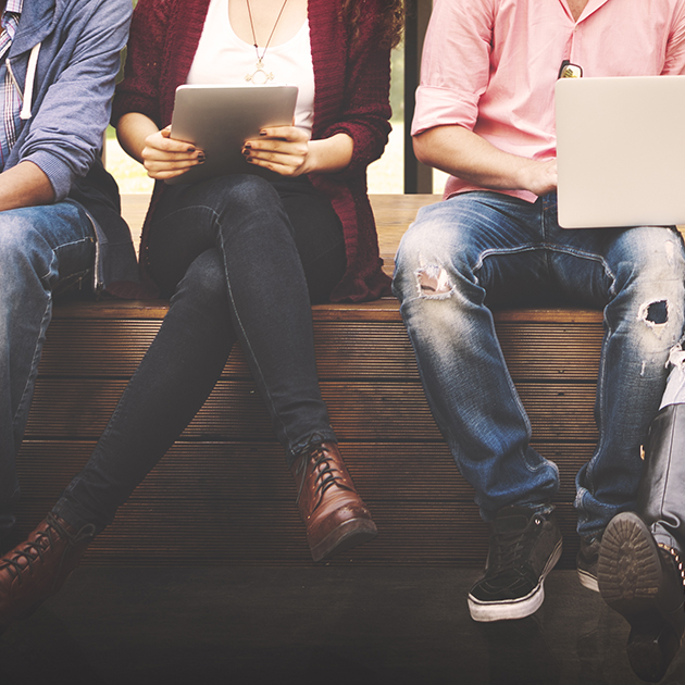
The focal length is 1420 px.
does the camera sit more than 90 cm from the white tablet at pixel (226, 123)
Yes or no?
yes
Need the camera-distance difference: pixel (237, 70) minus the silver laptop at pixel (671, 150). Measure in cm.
42 cm
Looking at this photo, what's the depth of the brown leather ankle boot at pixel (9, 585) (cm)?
203 cm
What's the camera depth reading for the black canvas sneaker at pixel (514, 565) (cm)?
216 cm
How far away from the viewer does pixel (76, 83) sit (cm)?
238 cm
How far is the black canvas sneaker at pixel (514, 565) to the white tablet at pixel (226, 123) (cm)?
81 cm
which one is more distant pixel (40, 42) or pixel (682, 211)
pixel (40, 42)
